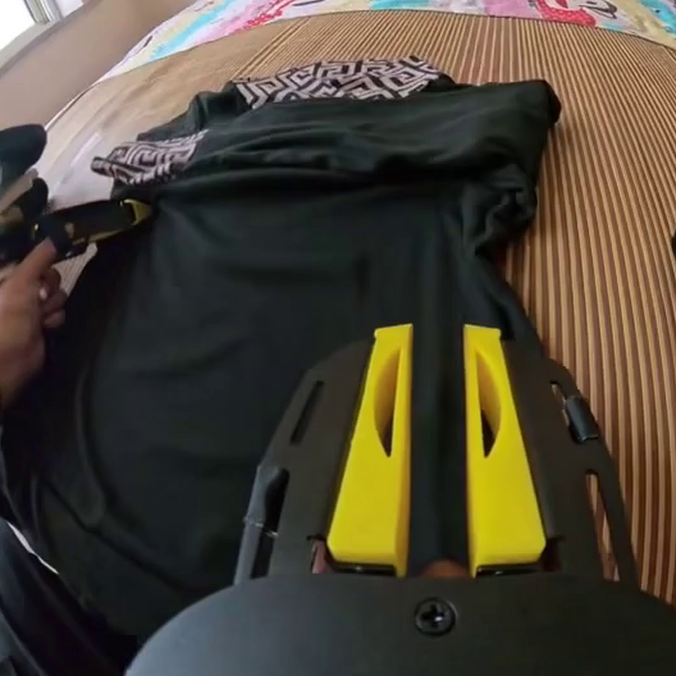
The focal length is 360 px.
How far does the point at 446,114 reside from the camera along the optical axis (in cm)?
32.7

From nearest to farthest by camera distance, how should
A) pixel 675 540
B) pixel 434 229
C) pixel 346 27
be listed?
pixel 675 540 → pixel 434 229 → pixel 346 27

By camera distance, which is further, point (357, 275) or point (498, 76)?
point (498, 76)

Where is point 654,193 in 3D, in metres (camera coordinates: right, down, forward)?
(0.320, -0.158, 0.255)

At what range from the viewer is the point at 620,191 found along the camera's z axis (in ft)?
0.880

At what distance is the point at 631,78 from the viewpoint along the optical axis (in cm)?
35.3

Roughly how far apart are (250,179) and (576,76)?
504 millimetres

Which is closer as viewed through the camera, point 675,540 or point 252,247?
point 675,540

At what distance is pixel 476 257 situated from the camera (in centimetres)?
24.0

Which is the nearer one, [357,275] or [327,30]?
[357,275]

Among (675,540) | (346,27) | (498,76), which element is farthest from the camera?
(346,27)

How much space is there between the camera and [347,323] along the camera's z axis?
0.247 metres

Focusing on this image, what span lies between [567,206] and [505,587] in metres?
0.343

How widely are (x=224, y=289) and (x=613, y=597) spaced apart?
11.51 inches

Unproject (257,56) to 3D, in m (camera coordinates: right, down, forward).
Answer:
(-0.199, -0.561, 0.611)

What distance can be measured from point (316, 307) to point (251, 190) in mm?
160

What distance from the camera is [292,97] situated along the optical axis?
0.412m

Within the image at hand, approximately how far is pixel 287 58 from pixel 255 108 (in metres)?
0.272

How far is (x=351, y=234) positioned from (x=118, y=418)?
233mm

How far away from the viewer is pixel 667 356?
190 millimetres

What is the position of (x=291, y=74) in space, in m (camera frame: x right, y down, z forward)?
(-0.090, -0.376, 0.450)

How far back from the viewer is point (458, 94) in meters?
0.347

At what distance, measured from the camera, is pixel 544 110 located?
0.292m
